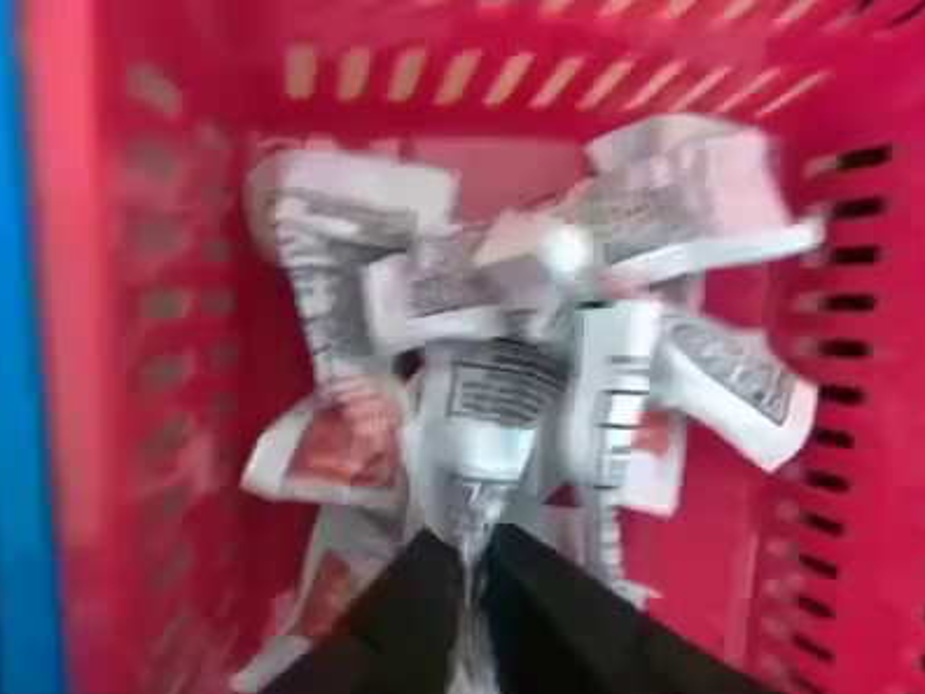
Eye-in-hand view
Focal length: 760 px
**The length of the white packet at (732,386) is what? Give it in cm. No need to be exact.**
3 centimetres

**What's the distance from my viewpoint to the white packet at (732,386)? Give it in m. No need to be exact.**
0.11 metres

